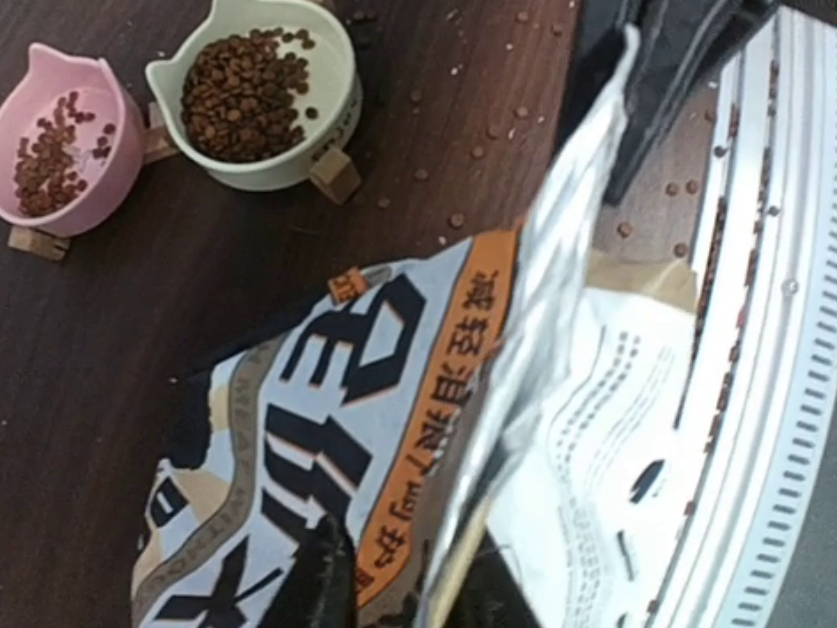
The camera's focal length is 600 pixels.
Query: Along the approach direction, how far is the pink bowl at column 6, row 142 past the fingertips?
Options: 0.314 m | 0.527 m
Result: 0.314 m
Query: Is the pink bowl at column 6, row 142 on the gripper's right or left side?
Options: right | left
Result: left
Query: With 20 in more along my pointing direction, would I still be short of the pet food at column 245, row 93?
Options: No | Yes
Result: No
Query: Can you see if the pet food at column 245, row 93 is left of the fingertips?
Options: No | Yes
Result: Yes
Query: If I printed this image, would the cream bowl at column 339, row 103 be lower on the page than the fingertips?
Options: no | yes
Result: no
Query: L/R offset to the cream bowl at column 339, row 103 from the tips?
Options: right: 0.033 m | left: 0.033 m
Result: left: 0.033 m
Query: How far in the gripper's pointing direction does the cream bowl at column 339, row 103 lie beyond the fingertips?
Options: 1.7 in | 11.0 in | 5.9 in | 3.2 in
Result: 11.0 in
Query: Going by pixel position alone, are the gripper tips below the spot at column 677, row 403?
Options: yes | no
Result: yes
